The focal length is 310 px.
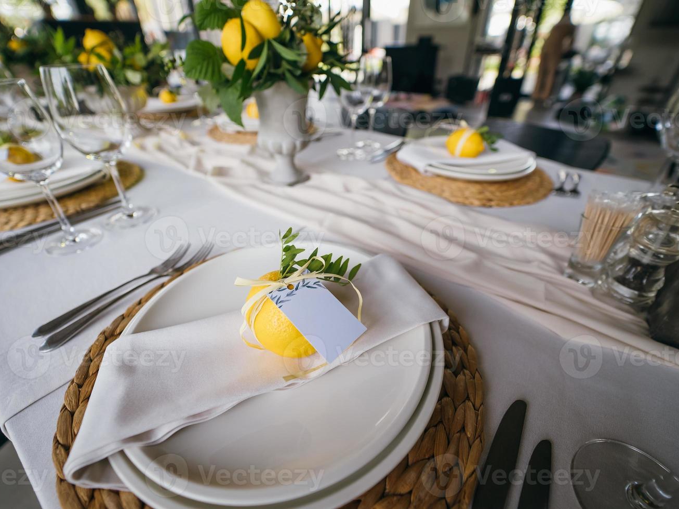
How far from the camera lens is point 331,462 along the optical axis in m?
0.21

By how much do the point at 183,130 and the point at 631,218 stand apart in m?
1.25

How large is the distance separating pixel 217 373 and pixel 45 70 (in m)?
0.58

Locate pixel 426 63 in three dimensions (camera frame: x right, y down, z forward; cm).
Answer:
(91, -200, 329)

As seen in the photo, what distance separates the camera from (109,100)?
54 centimetres

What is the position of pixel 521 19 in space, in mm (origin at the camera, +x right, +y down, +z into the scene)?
(2517, -3249, 4349)

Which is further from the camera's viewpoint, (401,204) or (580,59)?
(580,59)

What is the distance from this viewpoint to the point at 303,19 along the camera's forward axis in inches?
22.5

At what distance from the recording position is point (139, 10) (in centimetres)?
434

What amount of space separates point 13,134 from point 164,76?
49 cm

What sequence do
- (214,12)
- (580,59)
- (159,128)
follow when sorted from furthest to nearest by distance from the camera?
(580,59), (159,128), (214,12)

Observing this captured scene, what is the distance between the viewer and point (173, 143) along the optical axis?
976 millimetres

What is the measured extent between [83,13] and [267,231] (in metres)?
5.75

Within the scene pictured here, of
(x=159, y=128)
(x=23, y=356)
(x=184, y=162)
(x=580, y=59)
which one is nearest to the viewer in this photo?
(x=23, y=356)

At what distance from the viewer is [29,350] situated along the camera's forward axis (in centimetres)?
35

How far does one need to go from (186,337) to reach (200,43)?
50 cm

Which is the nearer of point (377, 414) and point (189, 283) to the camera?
point (377, 414)

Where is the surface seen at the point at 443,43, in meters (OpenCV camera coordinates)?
(1.72, -3.48, 5.19)

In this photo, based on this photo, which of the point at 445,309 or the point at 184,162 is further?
the point at 184,162

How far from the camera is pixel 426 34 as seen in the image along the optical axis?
5245 mm

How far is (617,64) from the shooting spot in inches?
154

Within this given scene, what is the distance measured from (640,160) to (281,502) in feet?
13.2

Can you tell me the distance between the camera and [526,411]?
0.29 meters
